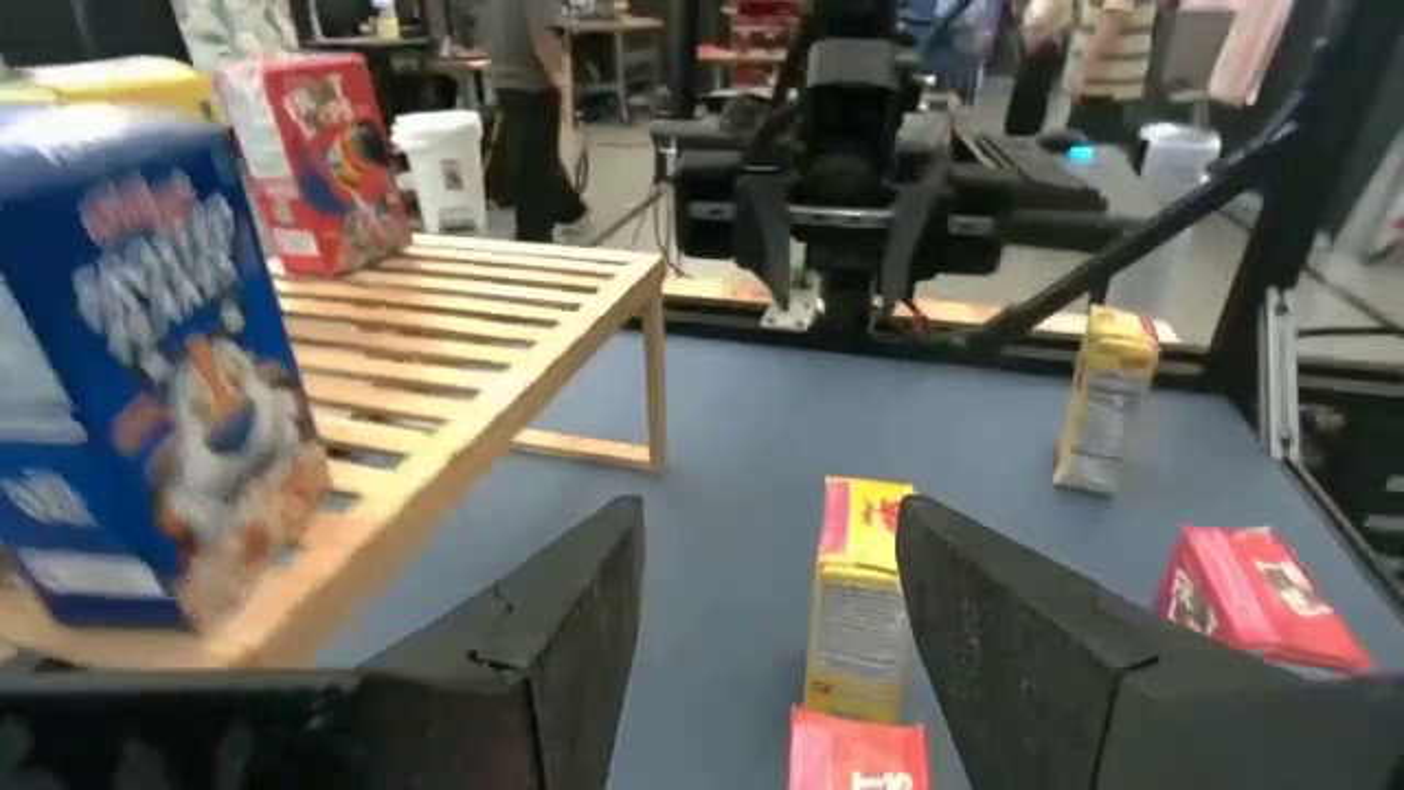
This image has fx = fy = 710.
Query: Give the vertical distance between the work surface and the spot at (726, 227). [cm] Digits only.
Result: 20.7
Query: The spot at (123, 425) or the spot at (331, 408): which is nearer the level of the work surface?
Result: spot at (331, 408)
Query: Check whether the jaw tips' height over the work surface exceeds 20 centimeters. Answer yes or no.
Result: yes
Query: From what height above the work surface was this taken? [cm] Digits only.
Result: 32.5
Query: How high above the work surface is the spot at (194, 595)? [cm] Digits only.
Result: 18.9
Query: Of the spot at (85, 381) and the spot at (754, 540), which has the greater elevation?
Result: spot at (85, 381)
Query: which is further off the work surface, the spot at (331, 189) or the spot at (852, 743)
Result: spot at (331, 189)
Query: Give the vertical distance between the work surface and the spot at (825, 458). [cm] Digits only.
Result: 0.0
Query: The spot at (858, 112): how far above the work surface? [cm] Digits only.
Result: 26.8
